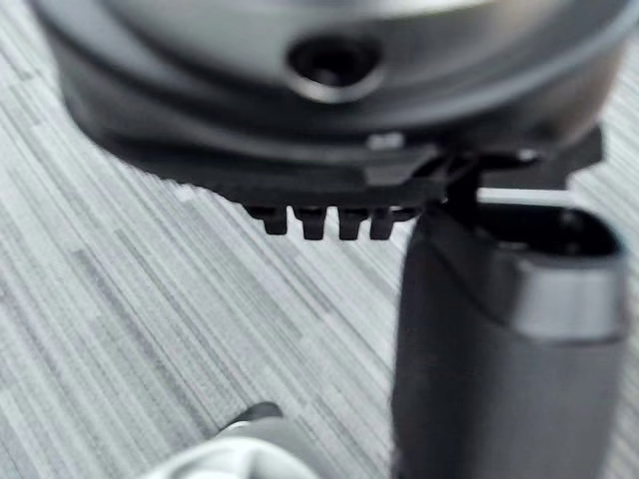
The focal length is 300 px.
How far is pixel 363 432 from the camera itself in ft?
1.794

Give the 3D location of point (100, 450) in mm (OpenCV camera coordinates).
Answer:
(-361, 298, 462)

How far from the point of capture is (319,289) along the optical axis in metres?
0.634

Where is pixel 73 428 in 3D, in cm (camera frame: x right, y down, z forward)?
(-40.7, 26.6, 46.5)

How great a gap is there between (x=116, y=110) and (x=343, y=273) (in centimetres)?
60.6

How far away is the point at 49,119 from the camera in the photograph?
65.5cm

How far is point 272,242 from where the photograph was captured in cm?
65.1

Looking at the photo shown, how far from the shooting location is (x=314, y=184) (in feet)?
0.163

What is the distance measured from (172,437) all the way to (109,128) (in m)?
0.571

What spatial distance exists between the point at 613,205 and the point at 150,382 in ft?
4.311

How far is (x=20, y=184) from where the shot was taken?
58.9 cm

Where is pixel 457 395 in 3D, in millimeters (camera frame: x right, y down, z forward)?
(36, 39, 86)

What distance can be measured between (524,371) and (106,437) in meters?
0.620

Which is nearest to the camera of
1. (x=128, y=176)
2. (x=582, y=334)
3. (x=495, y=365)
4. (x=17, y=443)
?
(x=582, y=334)

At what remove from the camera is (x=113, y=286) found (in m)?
0.554

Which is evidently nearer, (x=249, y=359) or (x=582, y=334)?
(x=582, y=334)

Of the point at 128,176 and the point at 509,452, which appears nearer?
the point at 509,452

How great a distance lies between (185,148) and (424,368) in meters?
0.090

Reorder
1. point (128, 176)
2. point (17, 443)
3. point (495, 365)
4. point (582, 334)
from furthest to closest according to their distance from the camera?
point (128, 176) > point (17, 443) > point (495, 365) > point (582, 334)

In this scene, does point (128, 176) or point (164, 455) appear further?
point (128, 176)

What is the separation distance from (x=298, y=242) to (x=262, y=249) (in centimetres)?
8.0

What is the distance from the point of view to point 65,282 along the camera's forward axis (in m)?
0.540

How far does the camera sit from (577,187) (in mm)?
920
